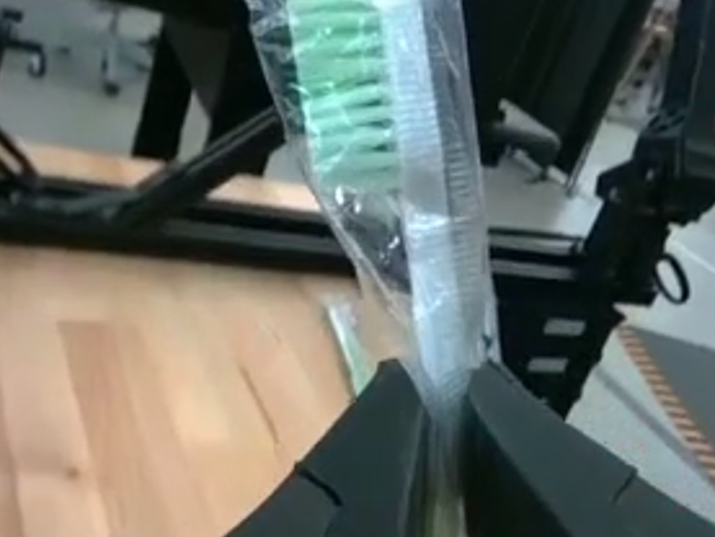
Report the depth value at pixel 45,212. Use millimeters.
514

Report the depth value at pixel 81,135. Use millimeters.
2977

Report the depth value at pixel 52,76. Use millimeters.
3492

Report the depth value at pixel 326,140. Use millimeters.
112

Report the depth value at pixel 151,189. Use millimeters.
541

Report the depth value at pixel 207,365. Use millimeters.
460

